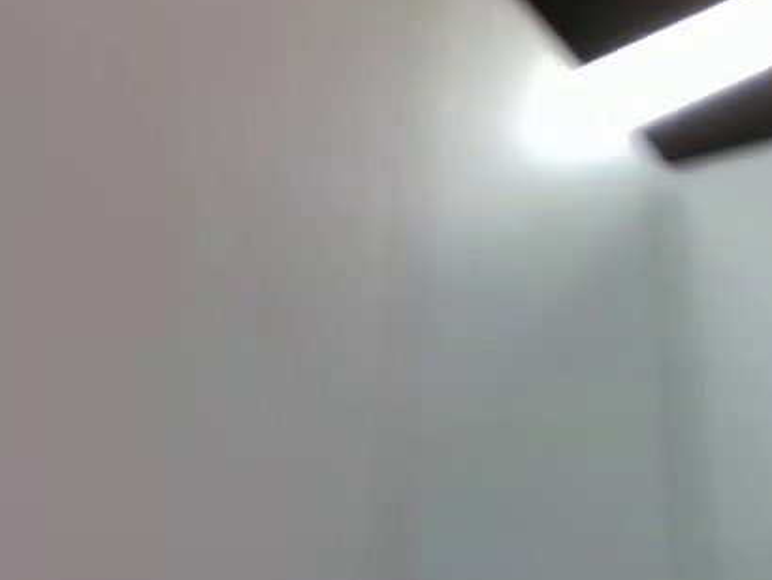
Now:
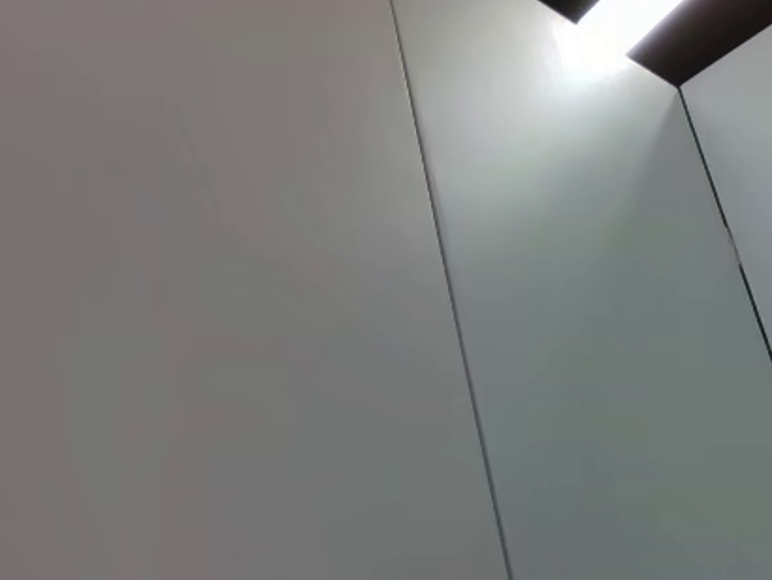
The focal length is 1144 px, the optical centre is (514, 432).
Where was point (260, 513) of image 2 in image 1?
[133, 405]
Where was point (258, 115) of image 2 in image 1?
[255, 46]
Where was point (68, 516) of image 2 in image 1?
out of view
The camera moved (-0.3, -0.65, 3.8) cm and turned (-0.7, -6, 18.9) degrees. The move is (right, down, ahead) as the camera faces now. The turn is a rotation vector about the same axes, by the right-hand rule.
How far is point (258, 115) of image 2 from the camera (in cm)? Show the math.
In image 1: (255, 46)
Lens distortion: small
Without the rotation = (255, 46) rotated by (0.7, 6, -18.9) degrees = (265, 123)
Disparity in y = 123 − 115 = 8 px, too small to triangulate
Estimated depth ≈ 60.7 cm
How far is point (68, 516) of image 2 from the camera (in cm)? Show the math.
In image 1: out of view, so can't triangulate
Estimated depth ≈ 44.0 cm
